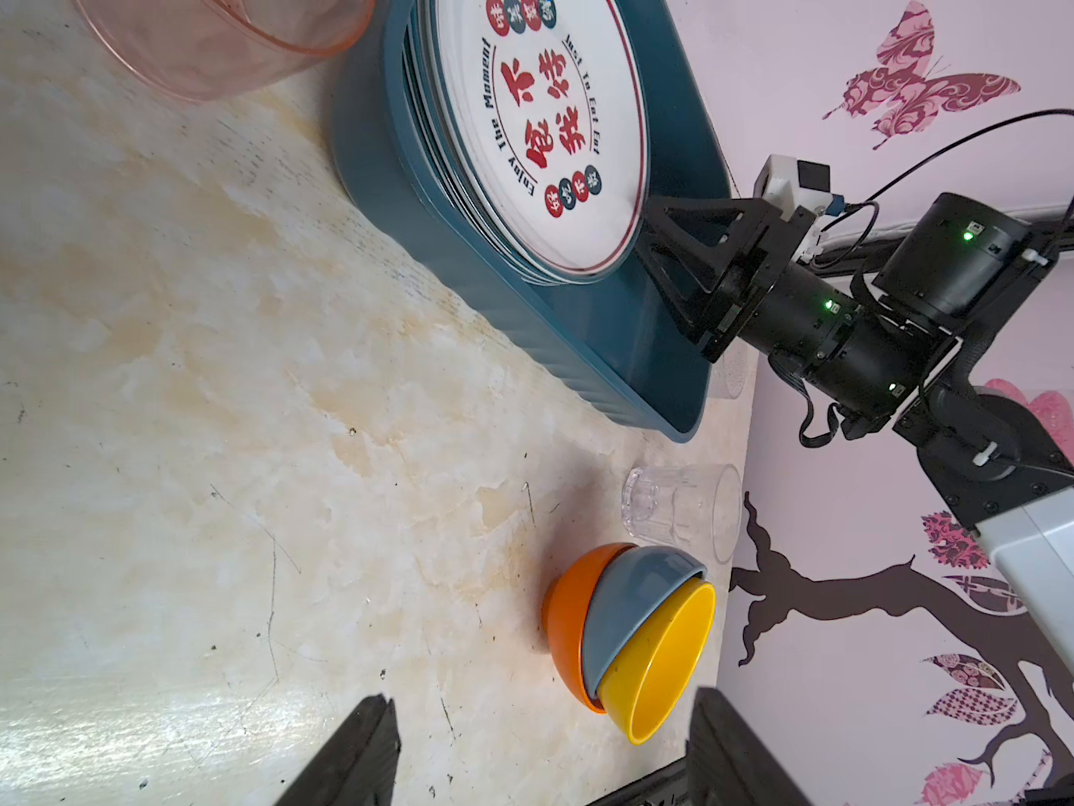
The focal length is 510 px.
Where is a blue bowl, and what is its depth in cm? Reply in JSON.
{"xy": [648, 573], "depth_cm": 33.3}
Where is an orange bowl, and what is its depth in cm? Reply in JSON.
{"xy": [567, 598], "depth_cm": 35.2}
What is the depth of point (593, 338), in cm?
42.1
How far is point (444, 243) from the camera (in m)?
0.222
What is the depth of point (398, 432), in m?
0.276
